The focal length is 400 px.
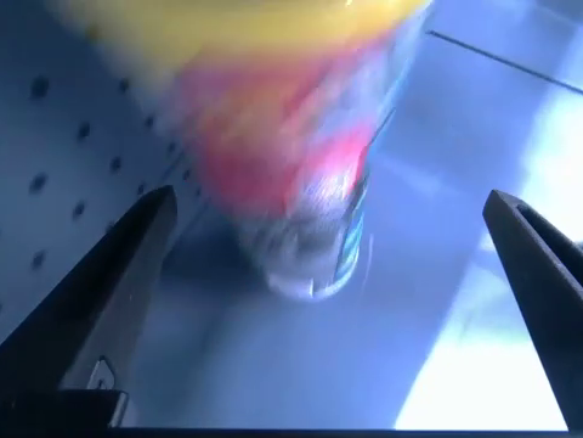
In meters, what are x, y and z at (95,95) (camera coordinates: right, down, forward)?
(-0.071, -0.044, 0.144)

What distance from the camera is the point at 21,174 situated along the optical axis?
0.440 feet

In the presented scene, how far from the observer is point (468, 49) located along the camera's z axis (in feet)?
0.981

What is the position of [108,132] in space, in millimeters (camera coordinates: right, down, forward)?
(-72, -34, 159)

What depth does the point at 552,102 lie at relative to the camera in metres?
0.277

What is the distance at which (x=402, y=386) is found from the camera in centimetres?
21.1

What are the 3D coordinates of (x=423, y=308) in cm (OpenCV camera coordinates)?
(7.6, 5.1, 22.6)

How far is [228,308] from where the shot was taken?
0.755ft

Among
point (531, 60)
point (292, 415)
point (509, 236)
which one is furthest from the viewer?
point (531, 60)

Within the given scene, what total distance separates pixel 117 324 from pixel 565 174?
0.922 ft

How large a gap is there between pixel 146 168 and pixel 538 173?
9.46 inches

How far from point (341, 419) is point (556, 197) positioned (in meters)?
0.191

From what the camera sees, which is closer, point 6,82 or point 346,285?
point 6,82

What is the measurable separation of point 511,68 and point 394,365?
0.756 ft

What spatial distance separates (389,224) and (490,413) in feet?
0.379

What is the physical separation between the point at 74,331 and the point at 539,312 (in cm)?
10.1

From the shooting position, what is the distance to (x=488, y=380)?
211 mm

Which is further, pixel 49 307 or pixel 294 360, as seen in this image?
pixel 294 360

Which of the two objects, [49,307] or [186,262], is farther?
[186,262]

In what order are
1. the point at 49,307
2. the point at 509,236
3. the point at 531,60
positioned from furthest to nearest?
the point at 531,60, the point at 509,236, the point at 49,307

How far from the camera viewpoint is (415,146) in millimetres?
266

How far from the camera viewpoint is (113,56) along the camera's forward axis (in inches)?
5.61

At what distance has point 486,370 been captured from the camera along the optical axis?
0.698 feet
